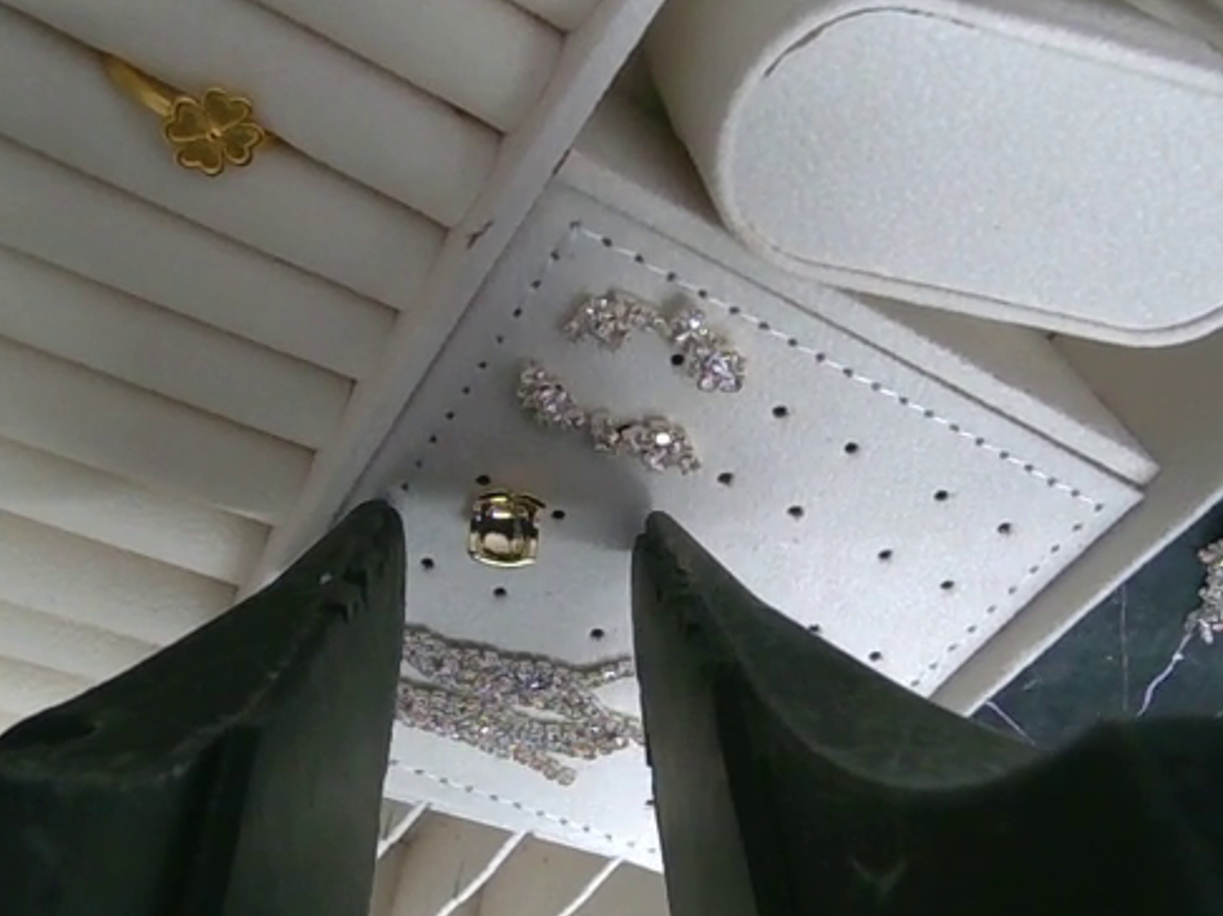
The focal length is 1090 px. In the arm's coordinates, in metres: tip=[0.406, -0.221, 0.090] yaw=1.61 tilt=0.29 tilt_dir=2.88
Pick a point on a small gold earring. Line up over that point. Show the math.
Small gold earring: at (504, 524)
Where the gripper would land: (514, 529)
Offset right in the image ≈ -0.001 m
Offset up in the image ≈ 0.003 m
Image right, in the arm's axes = (cos(yaw), sin(yaw)) = (cos(1.61), sin(1.61)) = (-0.039, 0.999)
Image up, in the arm's axes = (-sin(yaw), cos(yaw)) = (-0.999, -0.039)
Move = offset right × image right + offset up × image up = -0.001 × (-0.039, 0.999) + 0.003 × (-0.999, -0.039) = (-0.003, -0.001) m
Goal = tip + move = (0.406, -0.221) + (-0.003, -0.001) = (0.403, -0.222) m
Distance to move = √((-0.003)² + (-0.001)²) = 0.003 m
Already lined up (within 0.02 m)? 0.003 < 0.02, so yes
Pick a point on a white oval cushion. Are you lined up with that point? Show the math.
White oval cushion: at (995, 142)
Where the gripper would land: (514, 529)
Offset right in the image ≈ 0.049 m
Offset up in the image ≈ 0.058 m
Image right, in the arm's axes = (cos(yaw), sin(yaw)) = (cos(1.61), sin(1.61)) = (-0.039, 0.999)
Image up, in the arm's axes = (-sin(yaw), cos(yaw)) = (-0.999, -0.039)
Move = offset right × image right + offset up × image up = 0.049 × (-0.039, 0.999) + 0.058 × (-0.999, -0.039) = (-0.060, 0.047) m
Goal = tip + move = (0.406, -0.221) + (-0.060, 0.047) = (0.346, -0.174) m
Distance to move = √((-0.060)² + 0.047²) = 0.076 m
Lined up (within 0.02 m)? 0.076 ≥ 0.02, so no
